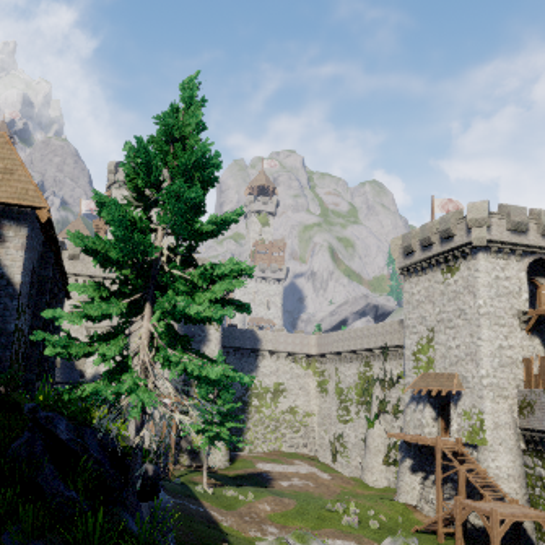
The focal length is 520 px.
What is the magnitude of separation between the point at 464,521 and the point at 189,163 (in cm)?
3099

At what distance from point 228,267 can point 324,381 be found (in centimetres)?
6118

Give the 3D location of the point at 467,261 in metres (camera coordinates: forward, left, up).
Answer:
(42.22, -14.05, 0.80)

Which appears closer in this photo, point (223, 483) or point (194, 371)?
point (194, 371)

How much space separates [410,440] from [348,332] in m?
22.5

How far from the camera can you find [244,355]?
69.6 meters

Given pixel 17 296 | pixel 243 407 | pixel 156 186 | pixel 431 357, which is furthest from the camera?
pixel 243 407

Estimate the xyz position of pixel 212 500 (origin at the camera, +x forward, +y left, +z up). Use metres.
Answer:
(38.01, 4.63, -16.84)

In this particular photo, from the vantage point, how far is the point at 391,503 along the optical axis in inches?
1703

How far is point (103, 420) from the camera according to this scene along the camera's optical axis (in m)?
9.72

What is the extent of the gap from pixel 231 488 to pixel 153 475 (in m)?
34.6

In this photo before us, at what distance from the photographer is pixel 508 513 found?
31571 millimetres

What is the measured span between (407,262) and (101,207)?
132 feet

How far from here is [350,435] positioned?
6185 centimetres

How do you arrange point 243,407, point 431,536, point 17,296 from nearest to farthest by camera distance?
point 17,296 → point 431,536 → point 243,407

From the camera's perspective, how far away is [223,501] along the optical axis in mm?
38596

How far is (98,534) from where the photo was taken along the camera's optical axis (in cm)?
757

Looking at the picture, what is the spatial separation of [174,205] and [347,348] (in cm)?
5519

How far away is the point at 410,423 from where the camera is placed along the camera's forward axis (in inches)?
1823

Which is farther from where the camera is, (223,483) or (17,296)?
(223,483)

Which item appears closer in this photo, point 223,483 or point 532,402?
point 532,402

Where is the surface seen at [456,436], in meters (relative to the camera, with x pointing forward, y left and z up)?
(40.87, -12.90, -12.03)

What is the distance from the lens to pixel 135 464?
34.3 ft
